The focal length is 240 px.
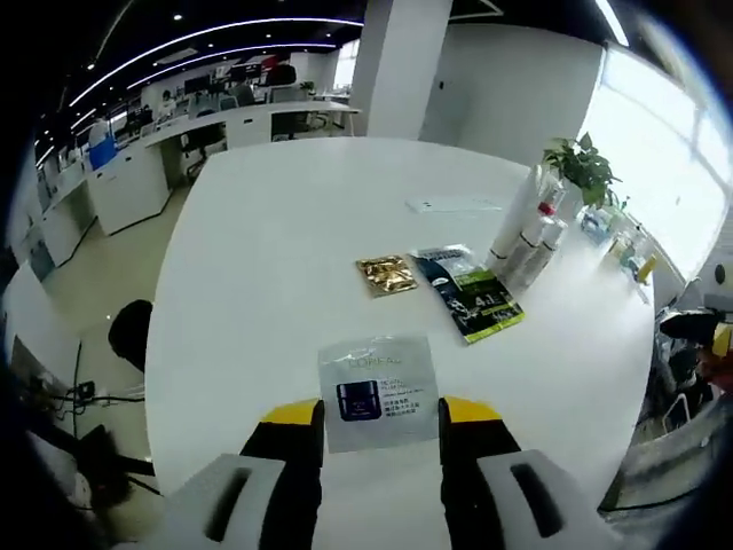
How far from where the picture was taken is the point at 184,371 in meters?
0.17

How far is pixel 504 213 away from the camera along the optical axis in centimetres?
52.7

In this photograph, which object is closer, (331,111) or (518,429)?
(518,429)

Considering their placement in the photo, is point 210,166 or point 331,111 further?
point 331,111

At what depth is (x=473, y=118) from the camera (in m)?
2.29

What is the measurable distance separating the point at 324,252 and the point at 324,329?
121 millimetres

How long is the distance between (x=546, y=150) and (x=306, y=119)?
8.844 ft

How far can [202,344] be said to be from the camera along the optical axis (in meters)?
0.20

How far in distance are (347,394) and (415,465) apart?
120 mm

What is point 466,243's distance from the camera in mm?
391

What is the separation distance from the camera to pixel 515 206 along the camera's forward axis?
0.27 metres

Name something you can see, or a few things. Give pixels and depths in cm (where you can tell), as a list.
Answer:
- gold sachet [386, 275]: 30.6 cm
- chair [128, 332]
- potted plant [576, 166]
- green-and-black sachet [470, 300]: 29.4 cm
- white round table [275, 252]: 30.6 cm
- flat paper [452, 204]: 49.1 cm

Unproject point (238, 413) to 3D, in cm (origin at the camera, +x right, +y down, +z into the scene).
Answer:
(-12.1, 10.7, 16.6)

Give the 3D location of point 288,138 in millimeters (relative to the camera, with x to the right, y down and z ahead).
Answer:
(-1114, -1891, 2417)

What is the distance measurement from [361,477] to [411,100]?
2.95 m

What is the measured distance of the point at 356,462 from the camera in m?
0.16

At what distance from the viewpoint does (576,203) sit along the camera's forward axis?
0.72 m
